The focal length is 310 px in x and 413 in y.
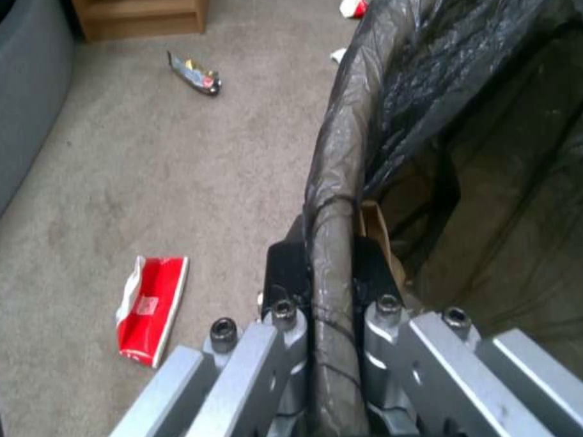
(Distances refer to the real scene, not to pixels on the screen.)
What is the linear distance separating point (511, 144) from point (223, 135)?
0.661m

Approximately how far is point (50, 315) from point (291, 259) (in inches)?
23.24

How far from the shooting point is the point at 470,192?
220mm

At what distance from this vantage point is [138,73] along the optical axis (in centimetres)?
92.2

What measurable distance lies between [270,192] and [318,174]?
552mm

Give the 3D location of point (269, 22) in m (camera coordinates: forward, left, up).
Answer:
(1.094, 0.077, 0.507)

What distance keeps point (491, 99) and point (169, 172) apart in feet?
2.127

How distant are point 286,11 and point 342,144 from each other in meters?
1.140

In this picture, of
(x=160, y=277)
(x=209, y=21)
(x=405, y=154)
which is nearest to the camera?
(x=405, y=154)

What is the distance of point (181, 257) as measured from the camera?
577mm

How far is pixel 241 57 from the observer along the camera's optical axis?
0.967 m

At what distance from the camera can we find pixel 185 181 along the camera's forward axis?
0.693 metres

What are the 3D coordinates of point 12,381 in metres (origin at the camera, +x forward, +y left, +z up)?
(0.478, 0.430, -0.188)

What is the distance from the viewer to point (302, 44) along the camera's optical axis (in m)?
1.014

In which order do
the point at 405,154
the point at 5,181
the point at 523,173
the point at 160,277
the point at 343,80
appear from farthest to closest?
the point at 5,181 → the point at 160,277 → the point at 523,173 → the point at 405,154 → the point at 343,80

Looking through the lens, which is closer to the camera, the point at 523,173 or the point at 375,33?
the point at 375,33

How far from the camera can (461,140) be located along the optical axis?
0.208 metres

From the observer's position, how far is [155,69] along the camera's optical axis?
931 millimetres

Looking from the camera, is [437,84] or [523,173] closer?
[437,84]

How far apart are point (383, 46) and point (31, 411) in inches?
23.44

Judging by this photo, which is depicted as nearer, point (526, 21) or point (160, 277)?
point (526, 21)

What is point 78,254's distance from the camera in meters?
0.595

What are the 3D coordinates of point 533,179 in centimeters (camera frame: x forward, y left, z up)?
(20.5, -15.8, 1.9)
